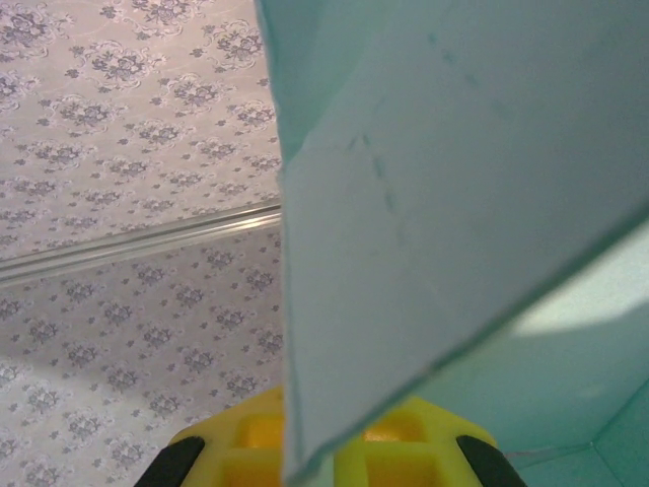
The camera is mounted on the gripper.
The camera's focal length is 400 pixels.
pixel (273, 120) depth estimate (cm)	55.3
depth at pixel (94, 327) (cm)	69.7
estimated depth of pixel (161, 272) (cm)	73.6
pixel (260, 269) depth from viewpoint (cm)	74.1
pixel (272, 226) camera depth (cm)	77.4
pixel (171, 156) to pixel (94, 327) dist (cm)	35.6
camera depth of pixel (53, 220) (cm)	63.4
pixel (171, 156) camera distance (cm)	57.0
